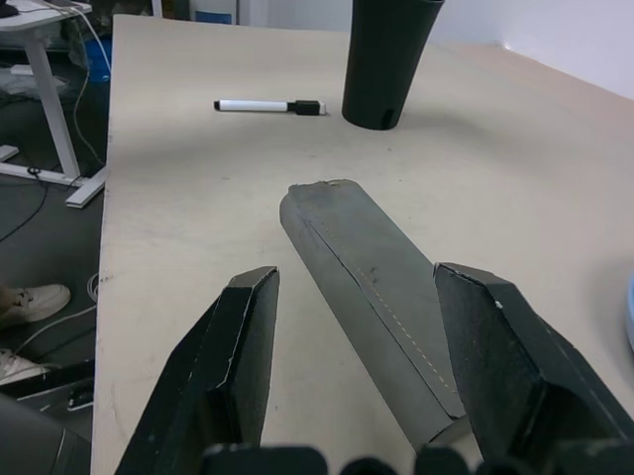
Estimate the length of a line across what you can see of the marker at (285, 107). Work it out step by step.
Physical span ~ 10.8 cm
Edge pixels: (214, 107), (325, 107)
Span in the image = 325 - 214 = 111 px
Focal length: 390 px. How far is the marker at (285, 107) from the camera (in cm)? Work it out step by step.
Distance = focal length * physical span / span in the image = 390 * 10.8 / 111 = 37.9 cm
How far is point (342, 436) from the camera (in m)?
0.149
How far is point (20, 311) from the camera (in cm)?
97.9
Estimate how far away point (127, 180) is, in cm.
26.2
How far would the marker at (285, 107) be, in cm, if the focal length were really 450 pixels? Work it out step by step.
Distance = focal length * physical span / span in the image = 450 * 10.8 / 111 = 43.8 cm
